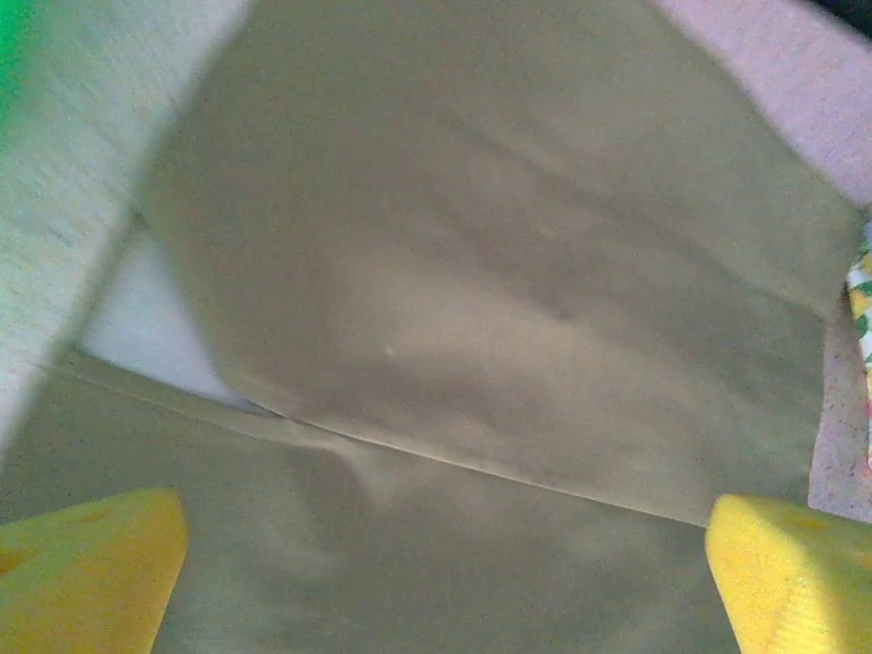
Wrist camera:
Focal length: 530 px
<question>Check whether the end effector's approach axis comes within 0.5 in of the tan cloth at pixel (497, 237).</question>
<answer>no</answer>
